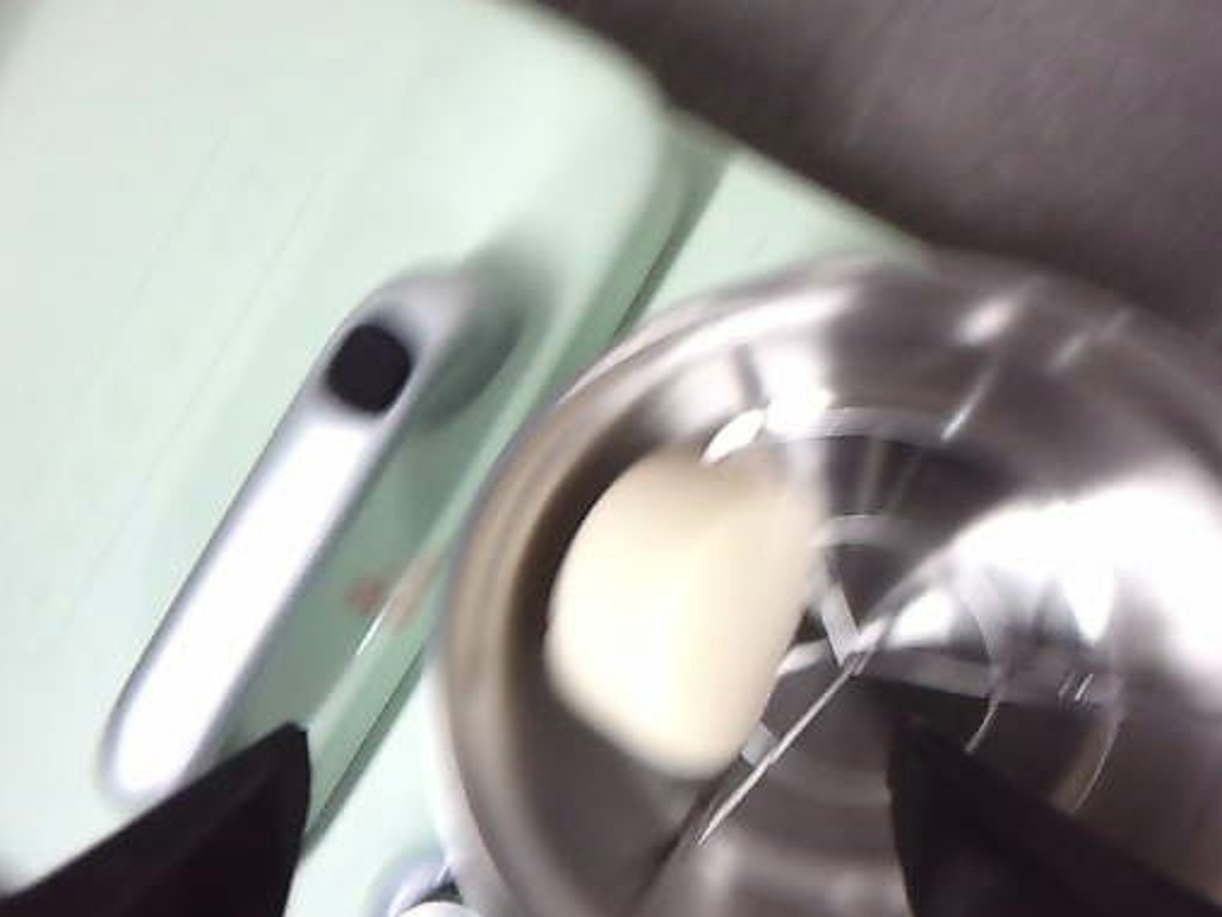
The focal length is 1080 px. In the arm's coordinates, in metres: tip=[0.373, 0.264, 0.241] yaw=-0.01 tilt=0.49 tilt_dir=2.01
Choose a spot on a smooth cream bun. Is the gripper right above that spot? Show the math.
Smooth cream bun: at (677, 610)
Spot straight below the gripper: (697, 683)
Offset right in the image ≈ -0.003 m
Offset up in the image ≈ 0.014 m
Image right, in the arm's axes = (cos(yaw), sin(yaw)) = (cos(-0.01), sin(-0.01)) = (1.000, -0.010)
Image up, in the arm's axes = (-sin(yaw), cos(yaw)) = (0.010, 1.000)
Move = offset right × image right + offset up × image up = -0.003 × (1.000, -0.010) + 0.014 × (0.010, 1.000) = (-0.003, 0.014) m
New position = tip + move = (0.373, 0.264) + (-0.003, 0.014) = (0.370, 0.278) m
Distance to move = √((-0.003)² + 0.014²) = 0.014 m
Lined up (within 0.02 m)? 0.014 < 0.02, so yes
